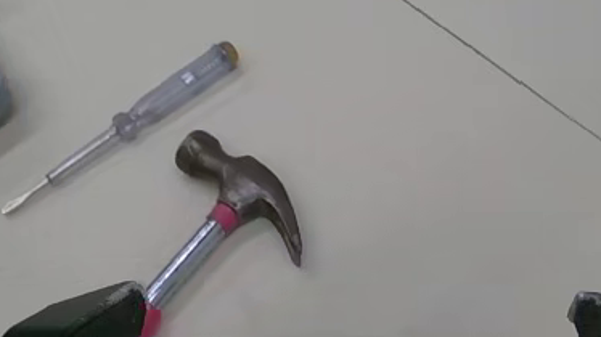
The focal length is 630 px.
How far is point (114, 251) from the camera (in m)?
0.27
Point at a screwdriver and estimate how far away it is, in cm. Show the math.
Pixel: (192, 81)
Edges: (2, 213), (235, 49)
Size in pixels = sqrt((235 - 2)^2 + (213 - 49)^2) = 285 px
Actual size: about 13.0 cm
Depth = focal length * actual size / size in pixels = 630 * 13.0 / 285 = 28.7 cm
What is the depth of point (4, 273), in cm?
26.2
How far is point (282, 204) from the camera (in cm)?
26.2
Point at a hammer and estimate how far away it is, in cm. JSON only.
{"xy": [253, 193], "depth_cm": 26.3}
